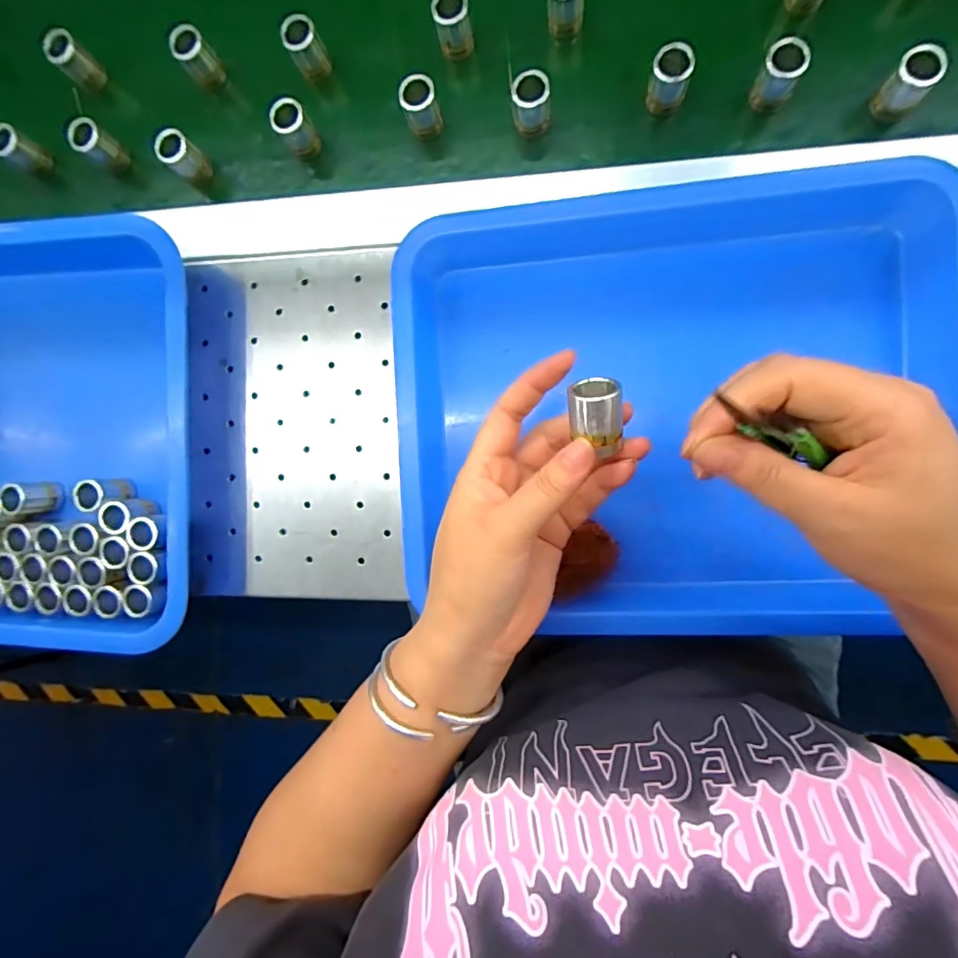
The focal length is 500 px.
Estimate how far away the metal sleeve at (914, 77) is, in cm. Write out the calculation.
Endpoints: (941, 46), (874, 118)
Real span ≈ 5.7 cm
Apparent span = √((941 - 874)² + (118 - 46)²) = 98 px
Distance = focal length × real span / apparent span = 500 × 5.7 / 98 = 29.1 cm
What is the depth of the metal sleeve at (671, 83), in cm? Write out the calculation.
Endpoints: (679, 41), (660, 116)
Real span ≈ 4.8 cm
Apparent span = √((679 - 660)² + (116 - 41)²) = 77 px
Distance = focal length × real span / apparent span = 500 × 4.8 / 77 = 31.2 cm
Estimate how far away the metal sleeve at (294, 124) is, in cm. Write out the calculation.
Endpoints: (278, 98), (312, 158)
Real span ≈ 4.8 cm
Apparent span = √((312 - 278)² + (158 - 98)²) = 69 px
Distance = focal length × real span / apparent span = 500 × 4.8 / 69 = 34.8 cm
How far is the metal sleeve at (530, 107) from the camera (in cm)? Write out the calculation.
Endpoints: (530, 68), (531, 136)
Real span ≈ 4.4 cm
Apparent span = √((531 - 530)² + (136 - 68)²) = 68 px
Distance = focal length × real span / apparent span = 500 × 4.4 / 68 = 32.4 cm
